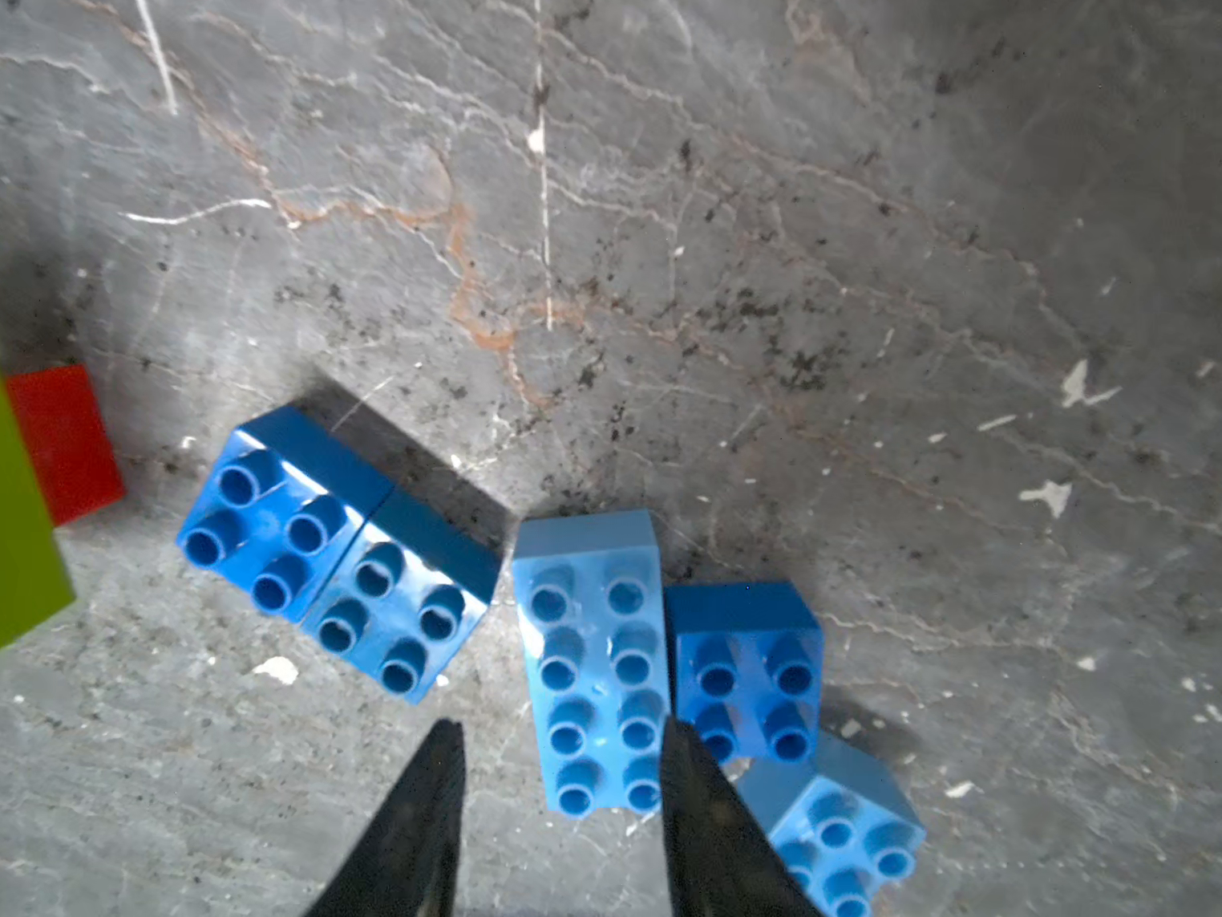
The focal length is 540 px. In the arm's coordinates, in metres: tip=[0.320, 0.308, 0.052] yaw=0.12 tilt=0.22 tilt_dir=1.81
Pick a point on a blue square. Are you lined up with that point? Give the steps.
Blue square: pixel (746, 670)
Where the gripper would land: (577, 663)
Error right in the image ~ 0.037 m
Error up in the image ~ -0.001 m
Image right, in the arm's axes = (cos(yaw), sin(yaw)) = (cos(0.12), sin(0.12)) = (0.993, 0.120)
Image up, in the arm's axes = (-sin(yaw), cos(yaw)) = (-0.120, 0.993)
Move = error right * image right + error up * image up = 0.037 * (0.993, 0.120) + (-0.001) * (-0.120, 0.993) = (0.037, 0.003) m
Target = tip + move = (0.320, 0.308) + (0.037, 0.003) = (0.357, 0.311) m
Distance to move = sqrt(0.037**2 + 0.003**2) = 0.037 m
Lined up (within 0.02 m)? 0.037 >= 0.02, so no
